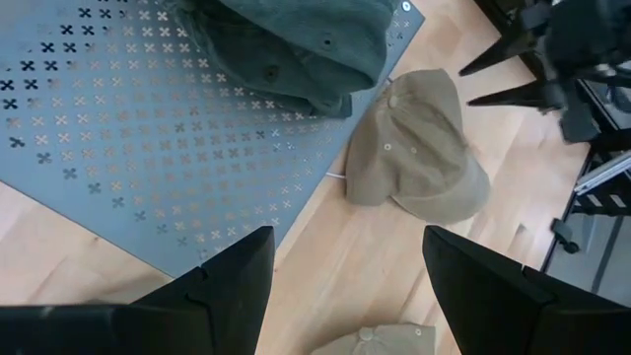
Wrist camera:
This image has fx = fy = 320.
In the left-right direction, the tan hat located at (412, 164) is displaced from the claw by 0.104 m to the right.
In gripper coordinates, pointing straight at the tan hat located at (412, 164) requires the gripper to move down.
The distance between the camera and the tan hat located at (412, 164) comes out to 0.390 m.
